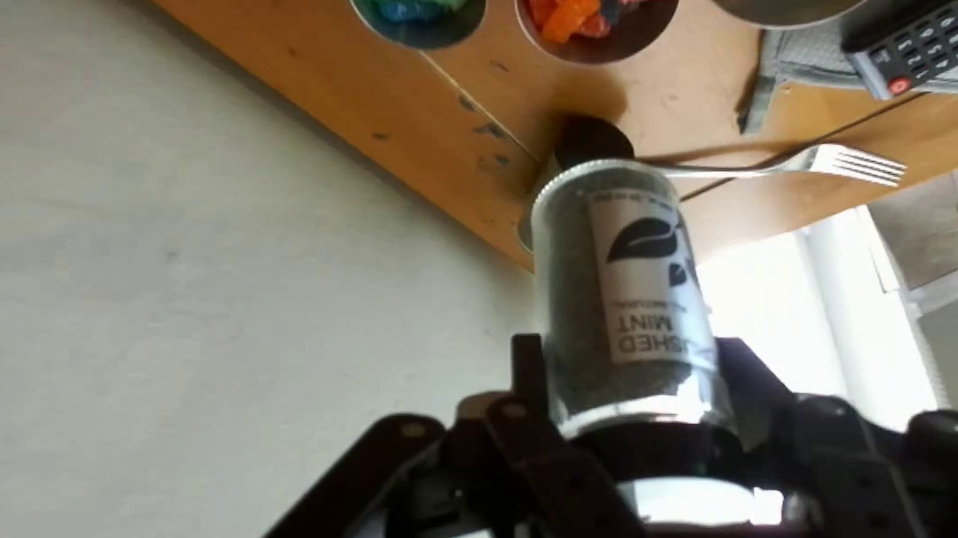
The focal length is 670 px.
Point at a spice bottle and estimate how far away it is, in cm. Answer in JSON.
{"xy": [628, 276], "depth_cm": 14.8}
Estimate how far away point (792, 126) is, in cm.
38.2
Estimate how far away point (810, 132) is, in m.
0.385
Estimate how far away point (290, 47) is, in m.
0.342
